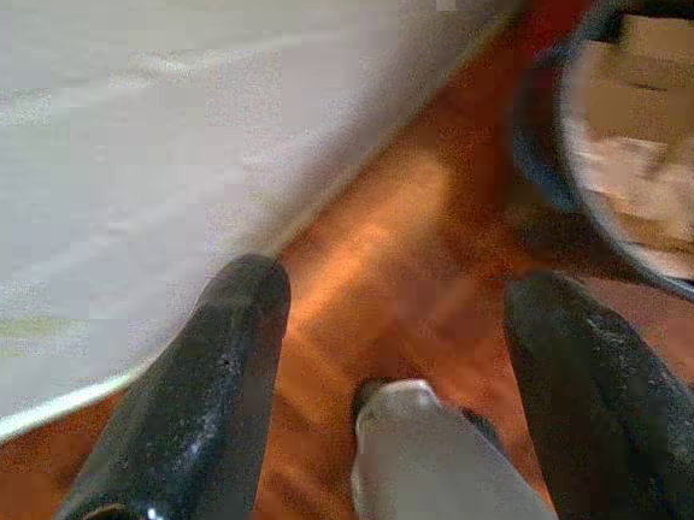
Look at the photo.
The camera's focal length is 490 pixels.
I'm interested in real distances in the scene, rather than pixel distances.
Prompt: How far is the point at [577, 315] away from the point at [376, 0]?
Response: About 34.3 centimetres.

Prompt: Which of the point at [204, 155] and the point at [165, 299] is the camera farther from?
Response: The point at [165, 299].

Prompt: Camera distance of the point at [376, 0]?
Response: About 35.4 centimetres.

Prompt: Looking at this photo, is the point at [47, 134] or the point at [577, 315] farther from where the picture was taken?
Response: The point at [47, 134].

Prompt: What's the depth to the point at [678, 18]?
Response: About 42.4 centimetres.

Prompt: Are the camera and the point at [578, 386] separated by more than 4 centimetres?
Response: Yep.

